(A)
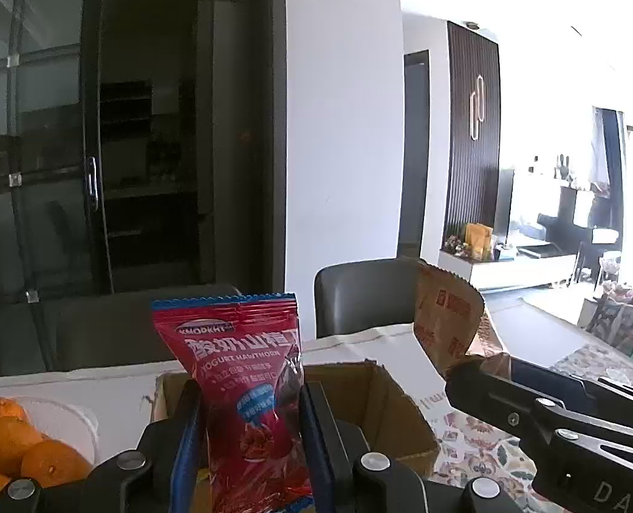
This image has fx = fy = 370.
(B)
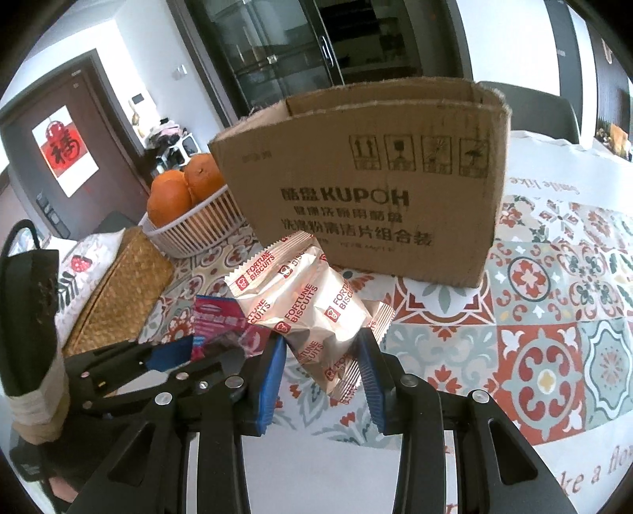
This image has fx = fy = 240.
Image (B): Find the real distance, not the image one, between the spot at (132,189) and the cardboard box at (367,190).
About 2.031m.
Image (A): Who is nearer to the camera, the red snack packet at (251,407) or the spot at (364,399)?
The red snack packet at (251,407).
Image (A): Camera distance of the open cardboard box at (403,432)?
About 0.325m.
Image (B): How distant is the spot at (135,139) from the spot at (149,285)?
About 1.729m.
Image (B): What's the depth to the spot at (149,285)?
About 0.296m.
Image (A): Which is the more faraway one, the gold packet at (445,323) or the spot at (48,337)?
The spot at (48,337).
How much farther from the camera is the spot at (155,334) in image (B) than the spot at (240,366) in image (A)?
0.162m.
